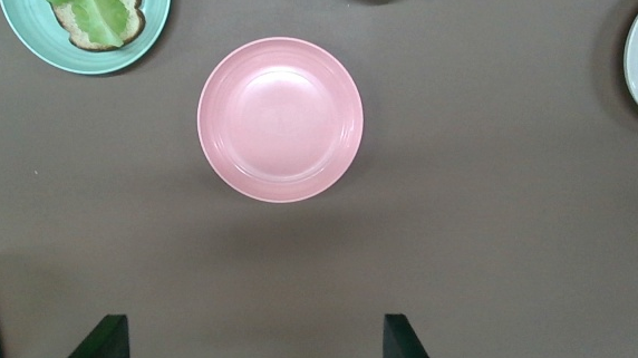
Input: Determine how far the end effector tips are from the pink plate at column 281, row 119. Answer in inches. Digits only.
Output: 15.3
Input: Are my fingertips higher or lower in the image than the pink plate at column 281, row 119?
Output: lower
